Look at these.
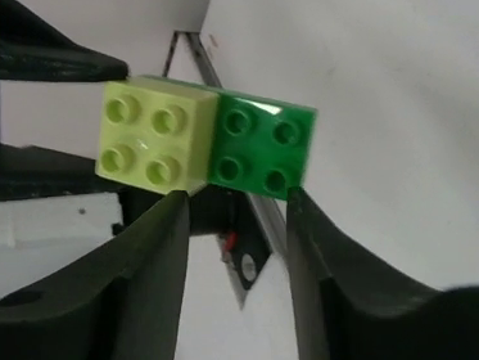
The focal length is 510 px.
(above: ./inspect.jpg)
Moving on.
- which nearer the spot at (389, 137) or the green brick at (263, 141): The green brick at (263, 141).
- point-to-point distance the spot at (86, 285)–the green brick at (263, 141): 0.09 m.
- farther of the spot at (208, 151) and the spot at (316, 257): The spot at (208, 151).
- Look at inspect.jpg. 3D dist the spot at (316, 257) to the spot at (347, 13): 0.36 m.
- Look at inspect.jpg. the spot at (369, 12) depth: 0.39 m.
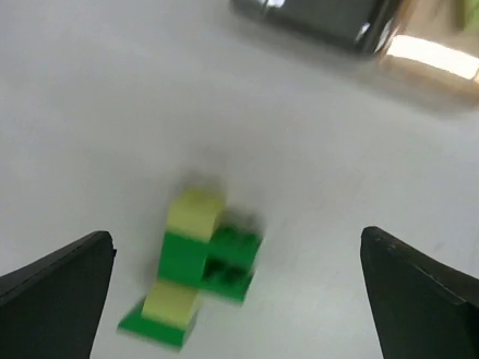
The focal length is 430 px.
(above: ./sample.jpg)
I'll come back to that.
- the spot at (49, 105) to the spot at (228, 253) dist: 0.17 m.
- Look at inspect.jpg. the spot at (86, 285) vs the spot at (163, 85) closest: The spot at (86, 285).
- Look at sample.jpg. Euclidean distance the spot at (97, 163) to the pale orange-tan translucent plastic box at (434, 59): 0.24 m.
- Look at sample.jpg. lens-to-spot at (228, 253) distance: 0.28 m.
